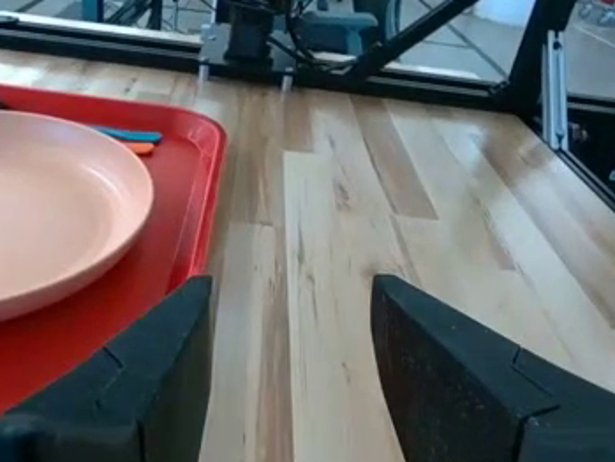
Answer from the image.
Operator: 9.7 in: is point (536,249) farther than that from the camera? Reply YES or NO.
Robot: YES
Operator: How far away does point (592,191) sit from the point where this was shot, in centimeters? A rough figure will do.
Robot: 60 cm
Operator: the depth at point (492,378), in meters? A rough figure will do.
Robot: 0.07 m
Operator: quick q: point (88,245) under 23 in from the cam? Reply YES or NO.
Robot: YES
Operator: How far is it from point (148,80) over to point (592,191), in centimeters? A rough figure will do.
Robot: 51 cm
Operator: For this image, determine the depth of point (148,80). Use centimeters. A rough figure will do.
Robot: 68 cm
